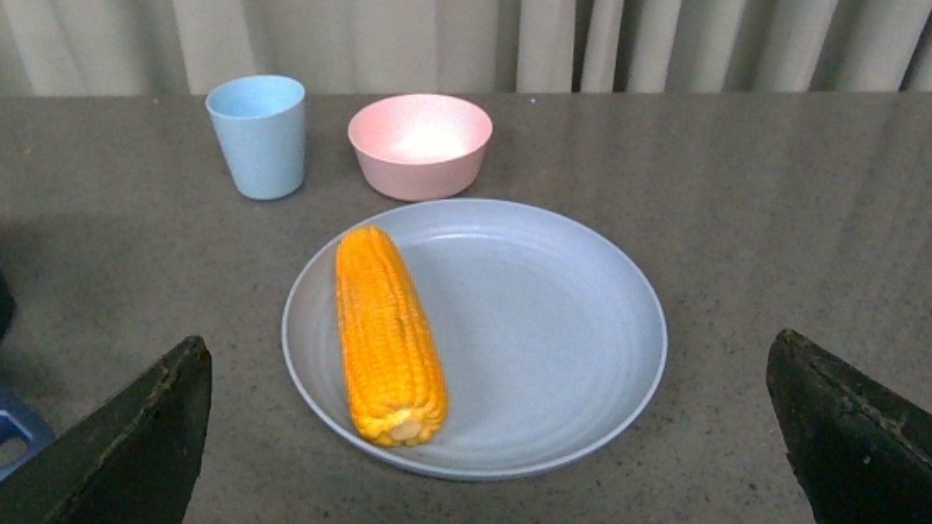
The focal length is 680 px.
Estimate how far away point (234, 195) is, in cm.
55.7
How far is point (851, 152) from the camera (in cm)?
61.2
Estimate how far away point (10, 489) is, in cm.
6.8
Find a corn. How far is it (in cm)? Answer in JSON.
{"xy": [394, 382], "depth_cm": 33.5}
